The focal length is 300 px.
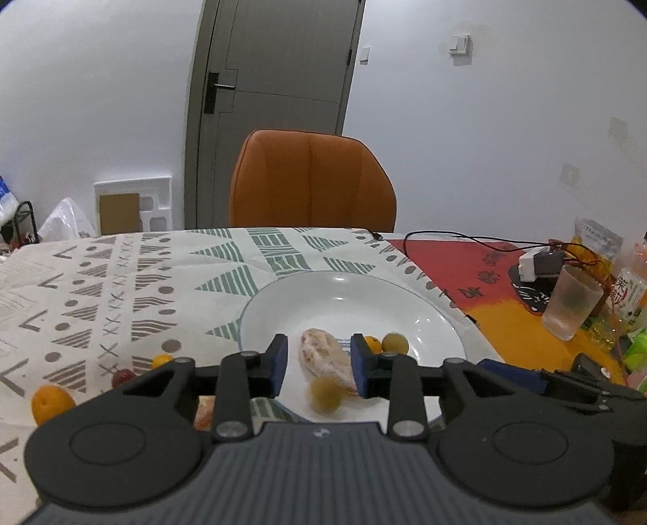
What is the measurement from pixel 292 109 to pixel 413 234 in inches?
48.86

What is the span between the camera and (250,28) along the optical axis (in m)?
1.171

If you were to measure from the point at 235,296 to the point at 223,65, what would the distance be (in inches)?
57.89

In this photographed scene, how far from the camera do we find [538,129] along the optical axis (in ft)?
2.055

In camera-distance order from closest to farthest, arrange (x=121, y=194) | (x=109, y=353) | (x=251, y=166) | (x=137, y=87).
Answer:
(x=109, y=353), (x=251, y=166), (x=137, y=87), (x=121, y=194)

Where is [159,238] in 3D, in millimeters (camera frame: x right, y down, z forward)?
(-255, -50, 427)

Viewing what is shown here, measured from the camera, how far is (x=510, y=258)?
0.618 m

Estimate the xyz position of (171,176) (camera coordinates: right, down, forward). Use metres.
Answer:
(-0.807, -0.502, 1.428)

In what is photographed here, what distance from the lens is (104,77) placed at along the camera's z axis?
0.995m

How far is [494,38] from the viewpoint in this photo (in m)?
0.650

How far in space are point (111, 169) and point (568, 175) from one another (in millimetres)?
1939

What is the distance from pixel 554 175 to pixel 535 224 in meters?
0.158

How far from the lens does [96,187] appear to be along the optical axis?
1.242 meters

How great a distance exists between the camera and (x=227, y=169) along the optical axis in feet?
5.049

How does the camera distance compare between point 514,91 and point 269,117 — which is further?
point 269,117

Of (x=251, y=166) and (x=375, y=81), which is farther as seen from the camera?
(x=375, y=81)

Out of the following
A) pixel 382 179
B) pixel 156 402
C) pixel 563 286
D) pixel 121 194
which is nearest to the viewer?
pixel 156 402

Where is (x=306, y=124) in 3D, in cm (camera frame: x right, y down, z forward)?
(-8.3, -82.6, 157.9)

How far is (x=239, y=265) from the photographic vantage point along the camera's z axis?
38.9 cm

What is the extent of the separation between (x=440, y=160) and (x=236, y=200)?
2.617ft

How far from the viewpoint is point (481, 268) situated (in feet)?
1.782

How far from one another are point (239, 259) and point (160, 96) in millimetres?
1373
